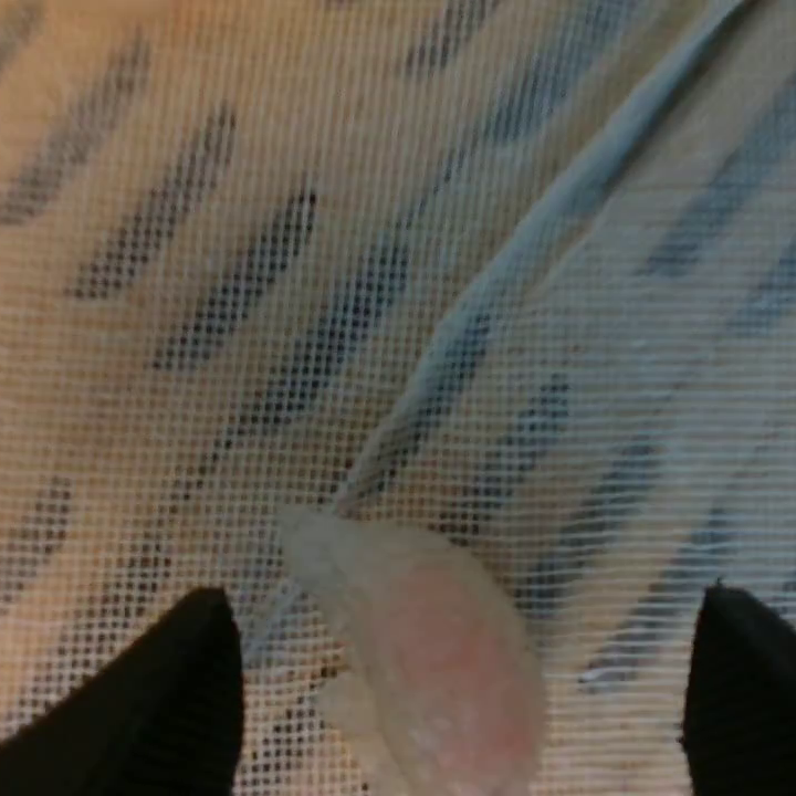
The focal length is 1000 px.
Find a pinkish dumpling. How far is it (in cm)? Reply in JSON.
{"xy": [432, 651], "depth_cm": 12.7}
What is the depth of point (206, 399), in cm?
13.3
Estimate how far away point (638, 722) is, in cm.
13.4
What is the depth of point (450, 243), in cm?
13.6
